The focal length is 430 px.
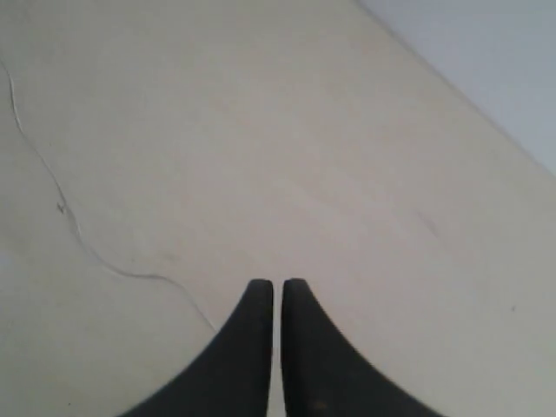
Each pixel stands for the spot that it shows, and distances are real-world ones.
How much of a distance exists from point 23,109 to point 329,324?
0.41 meters

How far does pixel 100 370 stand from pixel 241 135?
0.788ft

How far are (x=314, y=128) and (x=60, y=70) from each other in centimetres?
25.0

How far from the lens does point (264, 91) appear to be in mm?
432

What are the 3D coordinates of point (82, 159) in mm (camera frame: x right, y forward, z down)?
(-178, 394, -29)

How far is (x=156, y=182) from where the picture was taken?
398 mm

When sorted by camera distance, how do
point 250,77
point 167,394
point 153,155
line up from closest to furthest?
point 167,394 < point 153,155 < point 250,77

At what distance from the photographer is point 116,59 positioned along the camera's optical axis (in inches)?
16.56

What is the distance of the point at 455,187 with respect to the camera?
1.426 feet

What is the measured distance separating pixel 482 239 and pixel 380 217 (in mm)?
105

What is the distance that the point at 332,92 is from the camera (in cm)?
44.1

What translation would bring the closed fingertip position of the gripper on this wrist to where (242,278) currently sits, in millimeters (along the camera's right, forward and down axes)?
(-30, 269, 47)

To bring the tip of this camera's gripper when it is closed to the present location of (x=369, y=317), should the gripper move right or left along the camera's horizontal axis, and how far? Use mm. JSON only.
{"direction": "right", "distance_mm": 86}

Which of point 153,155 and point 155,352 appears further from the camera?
point 153,155

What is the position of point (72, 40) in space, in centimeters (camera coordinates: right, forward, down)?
(-19.8, 42.0, -14.7)

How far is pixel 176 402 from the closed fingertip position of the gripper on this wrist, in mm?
59

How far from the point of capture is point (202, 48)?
1.427ft

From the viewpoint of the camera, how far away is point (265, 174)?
41.3 centimetres

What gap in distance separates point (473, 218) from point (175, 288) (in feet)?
0.97

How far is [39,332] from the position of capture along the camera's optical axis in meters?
0.36

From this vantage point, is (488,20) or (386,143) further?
(386,143)

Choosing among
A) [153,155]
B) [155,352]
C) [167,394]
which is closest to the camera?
[167,394]

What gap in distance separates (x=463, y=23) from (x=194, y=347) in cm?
37.6

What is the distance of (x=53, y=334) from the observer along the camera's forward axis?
361 mm

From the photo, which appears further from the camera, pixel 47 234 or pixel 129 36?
pixel 129 36

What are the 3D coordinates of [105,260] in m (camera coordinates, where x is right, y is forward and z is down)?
(-0.150, 0.378, 0.060)

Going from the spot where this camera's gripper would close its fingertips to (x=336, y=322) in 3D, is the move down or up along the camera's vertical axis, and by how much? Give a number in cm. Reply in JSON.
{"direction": "down", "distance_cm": 8.8}
